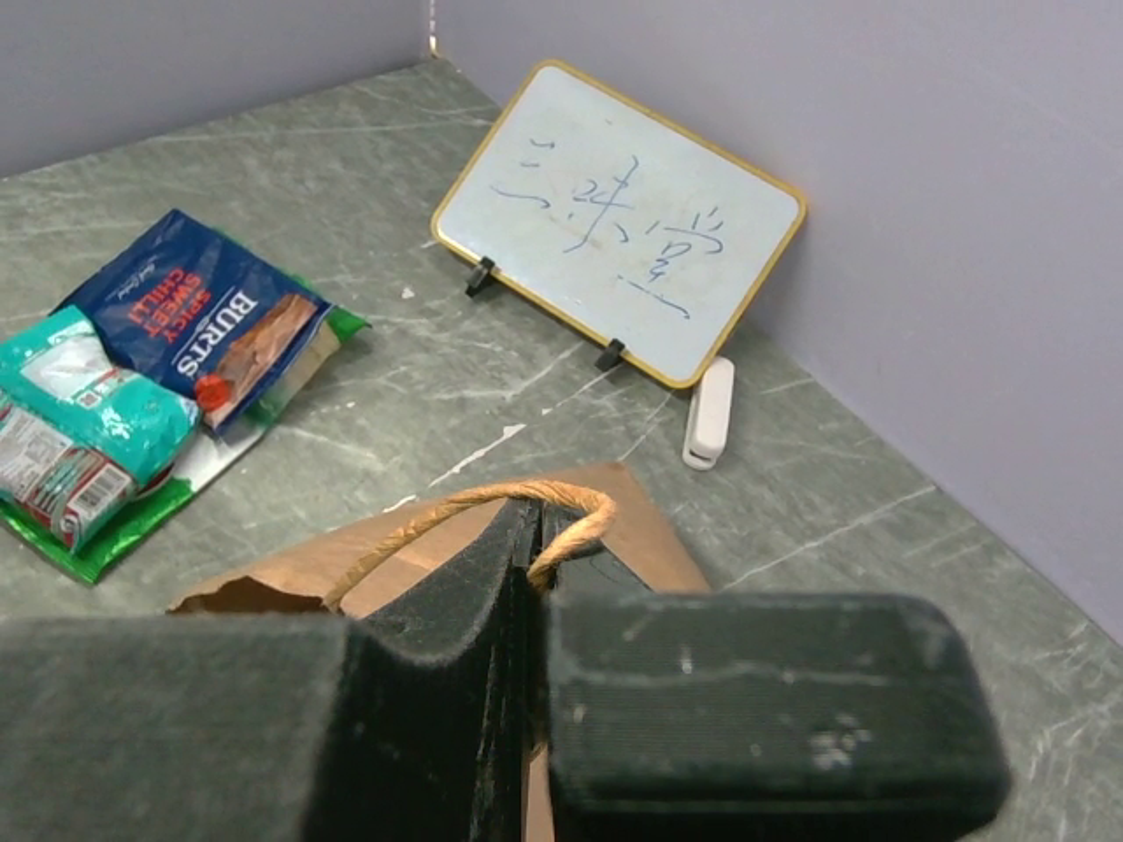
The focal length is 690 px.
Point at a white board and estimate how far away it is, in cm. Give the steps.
Pixel: (618, 220)
Edge pixels: (490, 135), (748, 299)
Size in the image = √((748 - 490)² + (299 - 135)²) = 306 px
Actual size ≈ 29.3 cm
Distance = focal length × actual size / size in the image = 690 × 29.3 / 306 = 66.1 cm
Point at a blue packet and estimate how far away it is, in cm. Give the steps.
Pixel: (188, 311)
Edge pixels: (161, 383), (251, 253)
Size in the image = √((251 - 161)² + (383 - 253)²) = 158 px
Actual size ≈ 12.7 cm
Distance = focal length × actual size / size in the image = 690 × 12.7 / 158 = 55.5 cm
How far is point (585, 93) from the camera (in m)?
0.658
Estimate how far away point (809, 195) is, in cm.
61.0
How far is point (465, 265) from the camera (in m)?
0.687
